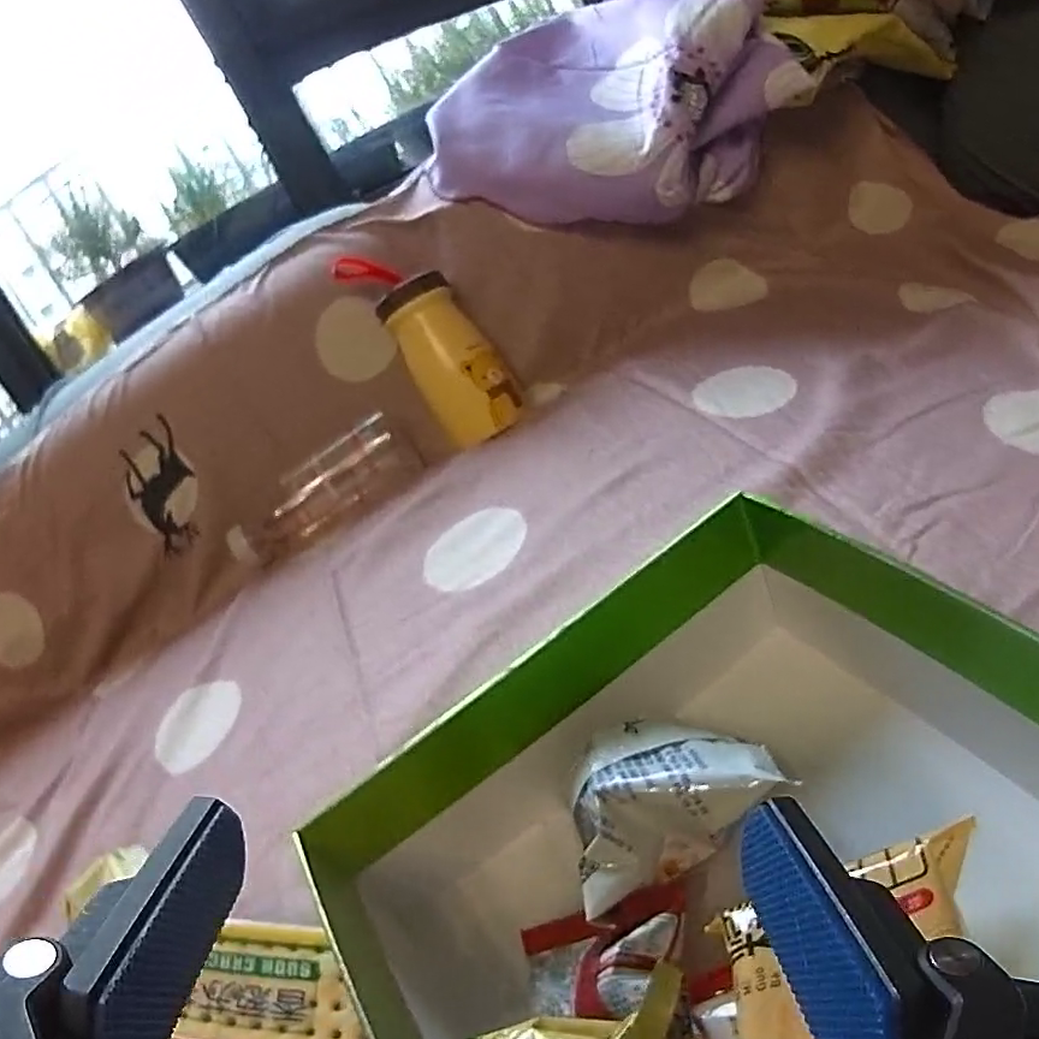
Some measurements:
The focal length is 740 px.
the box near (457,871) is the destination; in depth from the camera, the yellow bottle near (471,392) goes closer
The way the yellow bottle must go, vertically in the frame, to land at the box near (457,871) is down.
